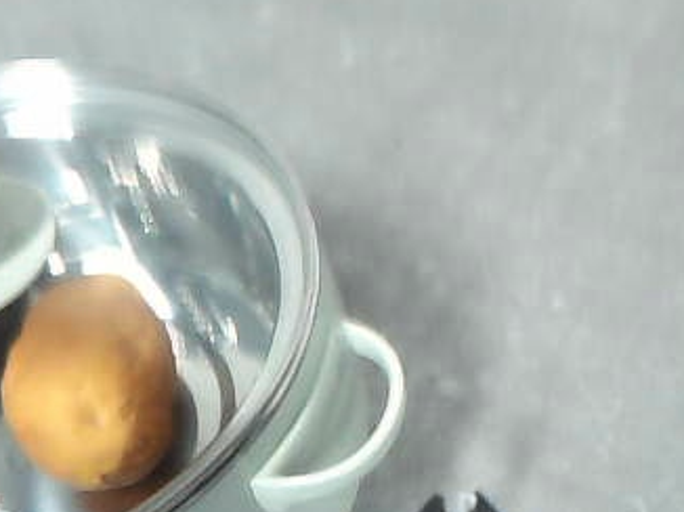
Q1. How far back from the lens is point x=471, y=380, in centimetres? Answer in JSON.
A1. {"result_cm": 46.8}

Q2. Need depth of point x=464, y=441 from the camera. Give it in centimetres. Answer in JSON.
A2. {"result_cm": 44.6}

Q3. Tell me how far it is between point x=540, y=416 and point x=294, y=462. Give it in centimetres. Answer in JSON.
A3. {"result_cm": 16.8}

